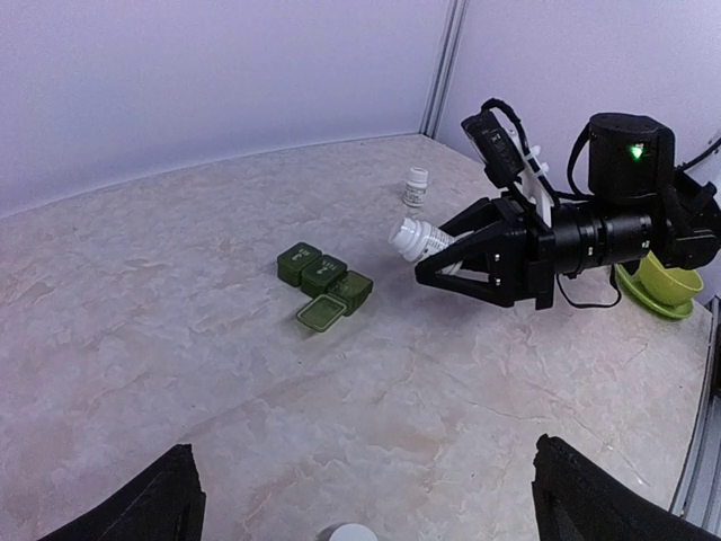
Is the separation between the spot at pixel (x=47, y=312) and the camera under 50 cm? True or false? true
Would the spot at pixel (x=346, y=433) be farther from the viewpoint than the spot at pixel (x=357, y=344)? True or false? false
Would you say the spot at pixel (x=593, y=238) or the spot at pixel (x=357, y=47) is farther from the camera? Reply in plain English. My answer is the spot at pixel (x=357, y=47).
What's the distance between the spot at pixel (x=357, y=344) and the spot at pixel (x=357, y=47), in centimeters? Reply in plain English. Best guess: 58.1 cm.
